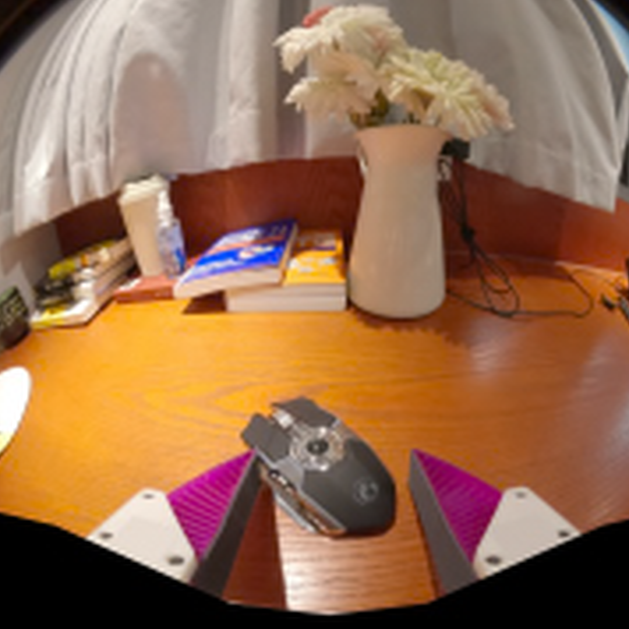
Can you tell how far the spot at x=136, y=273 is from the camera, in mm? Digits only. 491
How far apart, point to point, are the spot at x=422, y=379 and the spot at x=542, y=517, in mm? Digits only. 207
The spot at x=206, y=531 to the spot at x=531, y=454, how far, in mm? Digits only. 235
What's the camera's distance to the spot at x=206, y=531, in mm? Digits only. 79
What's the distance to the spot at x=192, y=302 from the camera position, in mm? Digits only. 429
